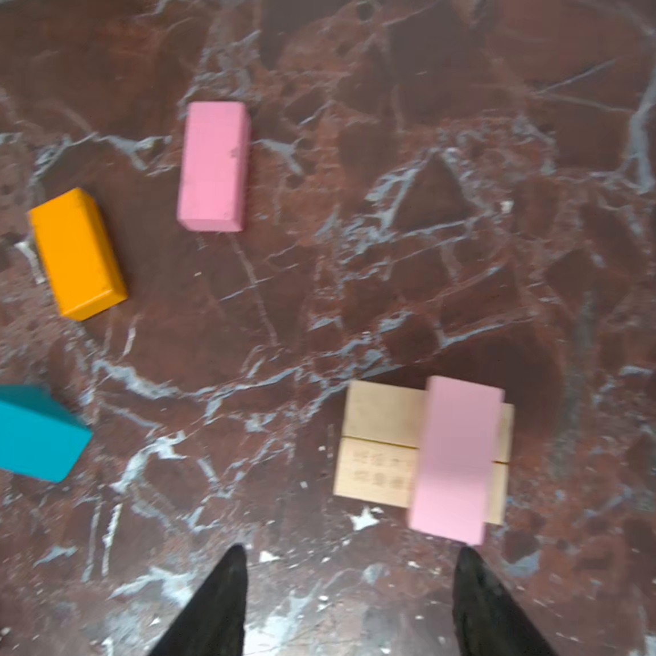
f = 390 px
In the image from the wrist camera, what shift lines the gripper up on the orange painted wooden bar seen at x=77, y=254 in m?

Correction is 0.134m left and 0.038m up.

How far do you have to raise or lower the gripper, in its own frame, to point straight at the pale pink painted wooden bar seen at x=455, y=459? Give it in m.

Shift 0.025m down.

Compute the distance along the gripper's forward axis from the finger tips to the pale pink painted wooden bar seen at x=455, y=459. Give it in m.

Roughly 0.061m.

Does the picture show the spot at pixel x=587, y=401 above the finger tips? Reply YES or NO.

YES.

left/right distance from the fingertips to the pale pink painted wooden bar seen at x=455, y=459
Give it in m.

Approximately 0.047m right.

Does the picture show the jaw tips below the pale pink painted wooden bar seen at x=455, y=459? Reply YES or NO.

YES.

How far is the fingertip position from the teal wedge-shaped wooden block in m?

0.180m away.

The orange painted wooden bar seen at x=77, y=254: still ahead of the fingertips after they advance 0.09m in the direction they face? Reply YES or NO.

YES

